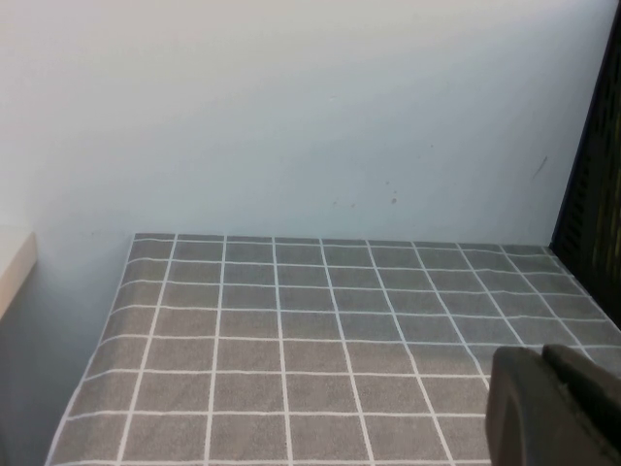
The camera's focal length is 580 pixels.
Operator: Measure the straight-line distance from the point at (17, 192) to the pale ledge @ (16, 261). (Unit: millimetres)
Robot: 64 millimetres
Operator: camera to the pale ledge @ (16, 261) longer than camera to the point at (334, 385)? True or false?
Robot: true
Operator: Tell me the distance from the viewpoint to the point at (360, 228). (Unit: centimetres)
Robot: 58.7 centimetres
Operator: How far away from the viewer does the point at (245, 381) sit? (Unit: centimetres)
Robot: 38.9 centimetres
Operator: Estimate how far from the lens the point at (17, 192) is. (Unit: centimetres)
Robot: 52.3 centimetres
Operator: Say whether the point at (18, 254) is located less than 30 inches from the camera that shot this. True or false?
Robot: true
